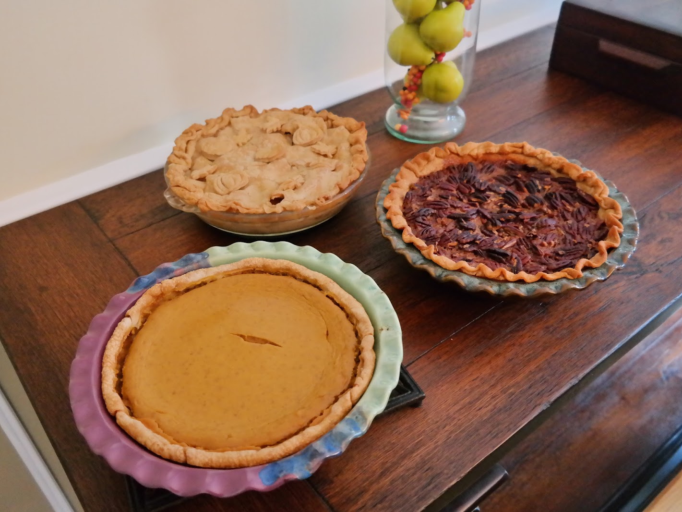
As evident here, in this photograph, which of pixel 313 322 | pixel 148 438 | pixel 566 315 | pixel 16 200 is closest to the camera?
pixel 148 438

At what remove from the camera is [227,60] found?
1143 millimetres

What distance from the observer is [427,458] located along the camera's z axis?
0.63 metres

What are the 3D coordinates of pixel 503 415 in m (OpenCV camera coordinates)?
(0.20, 0.19, 0.67)

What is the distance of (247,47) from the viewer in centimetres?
115

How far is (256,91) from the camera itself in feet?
4.01

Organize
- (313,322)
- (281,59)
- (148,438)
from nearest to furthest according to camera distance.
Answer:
(148,438)
(313,322)
(281,59)

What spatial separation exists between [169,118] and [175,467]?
2.59 feet

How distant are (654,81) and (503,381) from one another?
86 centimetres

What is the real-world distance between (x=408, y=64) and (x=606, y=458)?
90cm

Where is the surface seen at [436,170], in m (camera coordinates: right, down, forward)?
(0.16, -0.15, 0.97)

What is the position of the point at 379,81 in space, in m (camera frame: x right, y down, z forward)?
(0.09, -0.42, 1.35)

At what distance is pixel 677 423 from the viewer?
1.24 metres

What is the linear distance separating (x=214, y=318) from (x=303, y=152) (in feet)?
1.38

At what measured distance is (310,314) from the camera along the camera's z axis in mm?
685

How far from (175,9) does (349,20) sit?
15.7 inches

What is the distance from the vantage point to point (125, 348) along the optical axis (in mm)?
652

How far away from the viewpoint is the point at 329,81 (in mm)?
1315

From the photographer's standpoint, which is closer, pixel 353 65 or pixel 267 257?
pixel 267 257

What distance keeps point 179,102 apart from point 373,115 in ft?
1.33

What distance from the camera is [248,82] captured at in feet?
3.93

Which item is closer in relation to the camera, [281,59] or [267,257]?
[267,257]

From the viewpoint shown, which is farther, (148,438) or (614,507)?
(614,507)
